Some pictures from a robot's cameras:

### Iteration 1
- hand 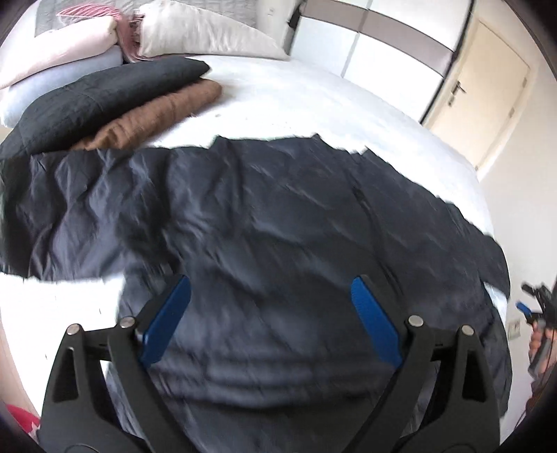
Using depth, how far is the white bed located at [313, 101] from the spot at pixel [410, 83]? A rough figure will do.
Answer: about 158 centimetres
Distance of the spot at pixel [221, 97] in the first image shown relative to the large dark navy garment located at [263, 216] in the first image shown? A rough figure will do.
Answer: about 41 centimetres

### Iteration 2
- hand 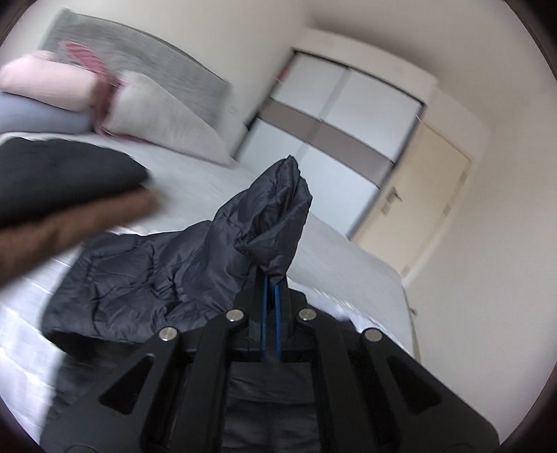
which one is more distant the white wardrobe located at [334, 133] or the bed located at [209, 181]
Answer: the white wardrobe
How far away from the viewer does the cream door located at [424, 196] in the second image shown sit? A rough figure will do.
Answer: about 199 centimetres
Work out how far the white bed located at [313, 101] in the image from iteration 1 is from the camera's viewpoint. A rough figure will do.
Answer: about 57 centimetres
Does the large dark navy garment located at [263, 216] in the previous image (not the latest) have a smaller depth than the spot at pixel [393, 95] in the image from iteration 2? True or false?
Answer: true
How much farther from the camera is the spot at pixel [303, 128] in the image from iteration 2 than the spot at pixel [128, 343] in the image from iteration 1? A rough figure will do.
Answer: 200 centimetres
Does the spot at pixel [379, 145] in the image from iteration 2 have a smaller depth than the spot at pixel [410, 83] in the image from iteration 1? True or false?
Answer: false
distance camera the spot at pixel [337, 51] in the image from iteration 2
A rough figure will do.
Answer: about 163 centimetres
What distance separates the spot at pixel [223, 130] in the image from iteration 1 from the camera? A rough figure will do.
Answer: about 37 centimetres
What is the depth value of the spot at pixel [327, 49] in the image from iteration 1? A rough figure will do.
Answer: about 152 centimetres
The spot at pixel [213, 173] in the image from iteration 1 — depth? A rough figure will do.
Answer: about 25 centimetres
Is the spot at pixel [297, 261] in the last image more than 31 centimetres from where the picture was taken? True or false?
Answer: true
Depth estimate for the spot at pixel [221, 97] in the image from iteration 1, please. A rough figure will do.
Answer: about 47 centimetres
